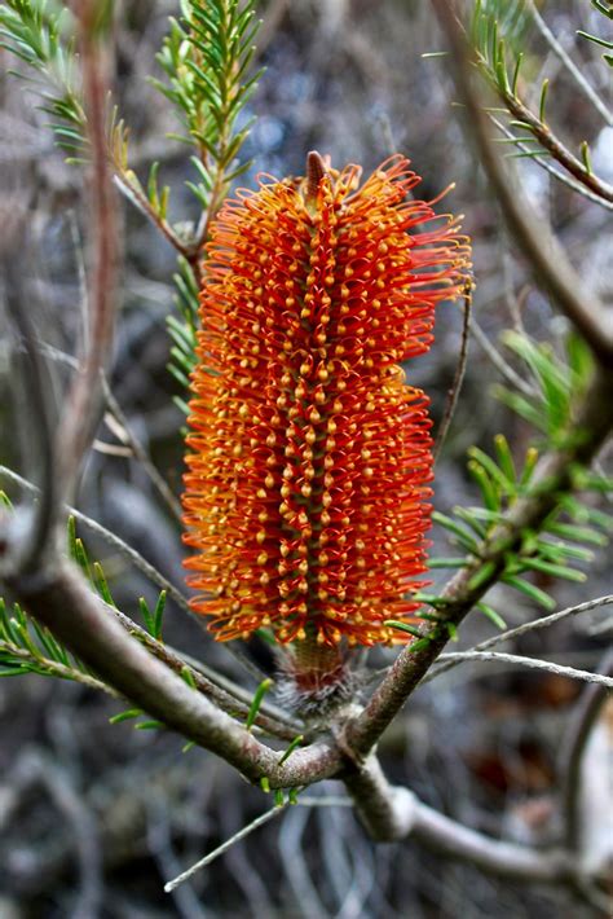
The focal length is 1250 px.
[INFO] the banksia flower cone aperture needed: 6.9 cm
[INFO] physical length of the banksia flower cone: 14.0 cm
